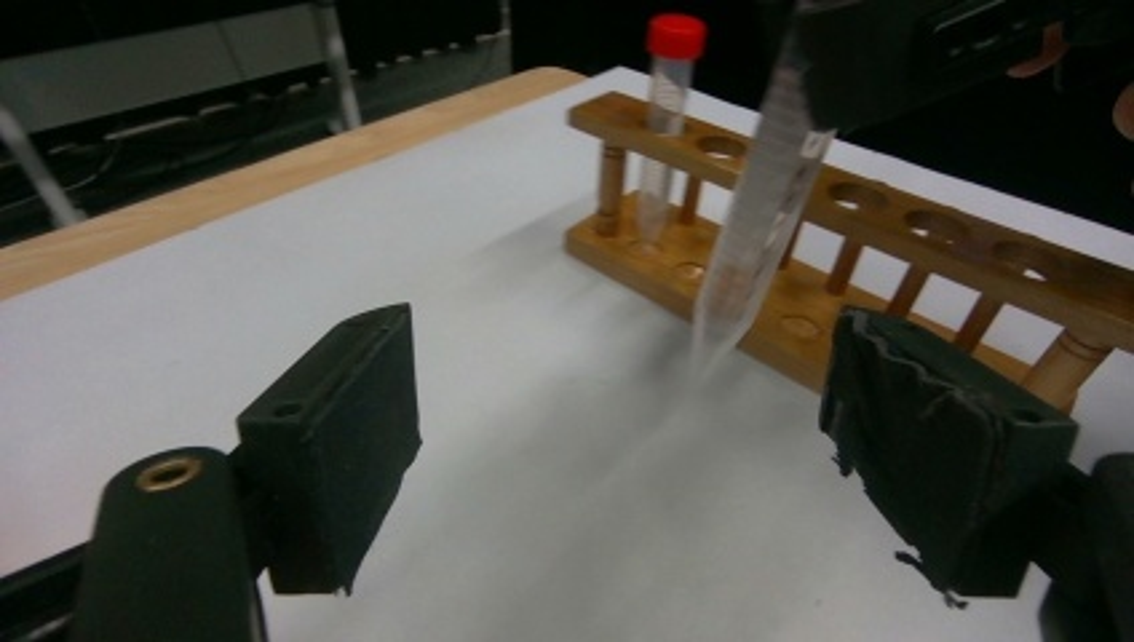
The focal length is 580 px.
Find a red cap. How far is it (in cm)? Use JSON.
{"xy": [675, 41], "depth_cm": 22.8}
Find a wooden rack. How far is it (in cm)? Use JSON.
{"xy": [1025, 274], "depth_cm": 19.6}
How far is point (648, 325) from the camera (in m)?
0.29
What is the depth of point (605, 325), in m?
0.29
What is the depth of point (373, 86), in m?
2.11
